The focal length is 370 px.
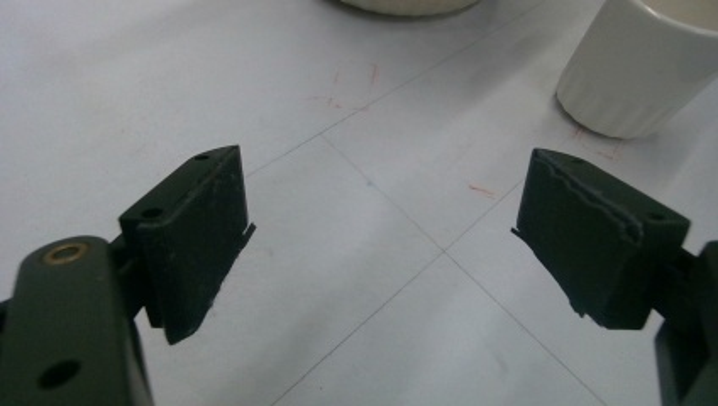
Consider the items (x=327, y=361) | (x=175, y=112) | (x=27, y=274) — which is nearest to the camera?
(x=27, y=274)

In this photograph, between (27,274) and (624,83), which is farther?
(624,83)

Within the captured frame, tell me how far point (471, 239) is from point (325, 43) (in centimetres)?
16.3

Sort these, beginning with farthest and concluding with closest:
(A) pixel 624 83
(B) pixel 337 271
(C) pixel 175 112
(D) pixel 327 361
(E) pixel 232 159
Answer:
(C) pixel 175 112 > (A) pixel 624 83 > (B) pixel 337 271 > (D) pixel 327 361 > (E) pixel 232 159

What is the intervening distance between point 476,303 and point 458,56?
6.62 inches

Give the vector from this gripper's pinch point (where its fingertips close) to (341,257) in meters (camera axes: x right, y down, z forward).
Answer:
(-0.013, 0.029, 0.057)

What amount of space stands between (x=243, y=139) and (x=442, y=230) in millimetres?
115

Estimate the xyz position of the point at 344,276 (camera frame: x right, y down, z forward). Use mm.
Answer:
(-6, 32, 161)

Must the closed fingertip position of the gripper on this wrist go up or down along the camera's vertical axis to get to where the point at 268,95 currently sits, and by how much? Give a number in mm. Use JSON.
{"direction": "up", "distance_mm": 59}

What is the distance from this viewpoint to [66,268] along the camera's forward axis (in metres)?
0.065

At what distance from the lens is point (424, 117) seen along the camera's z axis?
215 mm

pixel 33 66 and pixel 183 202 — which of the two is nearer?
pixel 183 202

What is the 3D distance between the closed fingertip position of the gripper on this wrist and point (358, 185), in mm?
80

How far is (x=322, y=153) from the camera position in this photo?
0.196 m

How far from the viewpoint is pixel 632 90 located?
182 mm

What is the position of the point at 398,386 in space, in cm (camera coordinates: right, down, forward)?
(1.5, 6.9, 13.8)

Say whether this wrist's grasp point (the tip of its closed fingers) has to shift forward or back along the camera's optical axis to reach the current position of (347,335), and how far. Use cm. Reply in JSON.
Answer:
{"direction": "forward", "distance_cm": 3.9}

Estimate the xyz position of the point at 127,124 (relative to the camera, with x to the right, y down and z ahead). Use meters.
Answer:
(-0.126, -0.043, 0.199)

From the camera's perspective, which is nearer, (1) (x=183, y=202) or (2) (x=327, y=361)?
(1) (x=183, y=202)

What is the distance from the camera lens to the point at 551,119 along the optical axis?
8.67 inches

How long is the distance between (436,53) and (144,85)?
0.184 metres

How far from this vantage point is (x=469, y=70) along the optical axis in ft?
0.786

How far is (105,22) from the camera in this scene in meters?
0.245

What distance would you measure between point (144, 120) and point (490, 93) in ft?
0.666

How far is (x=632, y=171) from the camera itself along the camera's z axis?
20.2cm

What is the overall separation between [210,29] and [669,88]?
0.267m

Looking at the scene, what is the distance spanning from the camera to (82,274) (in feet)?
0.206
